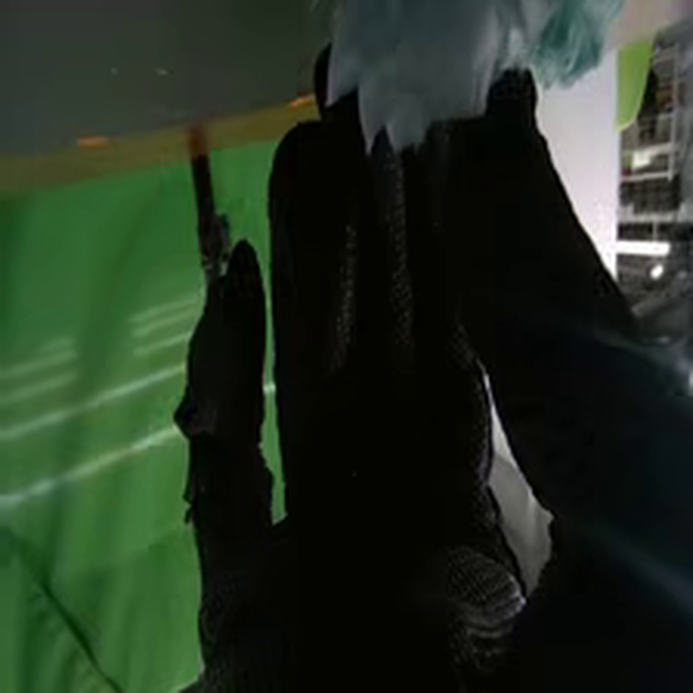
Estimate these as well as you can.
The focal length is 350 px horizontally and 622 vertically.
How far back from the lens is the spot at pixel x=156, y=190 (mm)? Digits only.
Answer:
1149
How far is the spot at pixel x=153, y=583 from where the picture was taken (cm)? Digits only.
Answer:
124.1
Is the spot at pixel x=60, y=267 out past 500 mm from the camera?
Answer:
Yes
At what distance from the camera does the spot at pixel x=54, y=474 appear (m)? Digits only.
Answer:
1.095
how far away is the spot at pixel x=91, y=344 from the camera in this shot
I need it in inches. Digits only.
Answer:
43.8
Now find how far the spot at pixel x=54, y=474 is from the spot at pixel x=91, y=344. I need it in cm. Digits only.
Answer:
25.5
